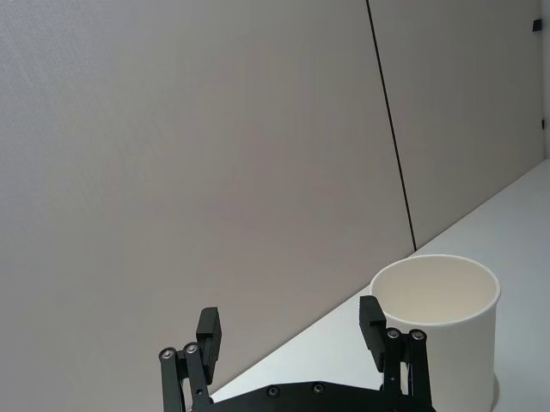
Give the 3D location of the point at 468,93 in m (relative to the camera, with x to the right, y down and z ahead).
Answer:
(0.302, -0.168, 0.527)

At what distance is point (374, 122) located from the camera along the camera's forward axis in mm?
434

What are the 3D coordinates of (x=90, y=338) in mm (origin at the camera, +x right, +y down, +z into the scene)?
(-162, 120, 293)

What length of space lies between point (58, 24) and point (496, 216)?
0.60 m

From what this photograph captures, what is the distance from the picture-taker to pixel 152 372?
0.33 m

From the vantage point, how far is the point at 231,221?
349 millimetres

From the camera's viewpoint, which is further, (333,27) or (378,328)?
(333,27)

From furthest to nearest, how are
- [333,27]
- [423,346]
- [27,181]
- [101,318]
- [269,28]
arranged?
[333,27] > [269,28] > [101,318] > [27,181] > [423,346]

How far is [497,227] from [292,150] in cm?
35.0

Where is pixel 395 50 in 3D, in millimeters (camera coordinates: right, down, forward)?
(155, -196, 438)

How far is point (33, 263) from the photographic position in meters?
0.27

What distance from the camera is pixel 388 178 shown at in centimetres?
45.8

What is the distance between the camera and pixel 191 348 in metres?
0.16

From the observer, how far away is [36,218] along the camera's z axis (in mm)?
263

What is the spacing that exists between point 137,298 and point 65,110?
0.17 metres

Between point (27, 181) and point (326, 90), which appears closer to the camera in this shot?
point (27, 181)

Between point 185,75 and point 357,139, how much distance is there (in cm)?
22.1

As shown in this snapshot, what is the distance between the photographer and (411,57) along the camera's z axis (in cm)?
45.4

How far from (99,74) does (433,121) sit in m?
0.43

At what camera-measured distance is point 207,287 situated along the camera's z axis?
34.4 centimetres

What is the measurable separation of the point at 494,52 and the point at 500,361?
486 mm

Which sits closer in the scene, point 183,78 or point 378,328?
point 378,328

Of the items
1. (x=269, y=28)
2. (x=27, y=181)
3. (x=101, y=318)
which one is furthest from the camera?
(x=269, y=28)
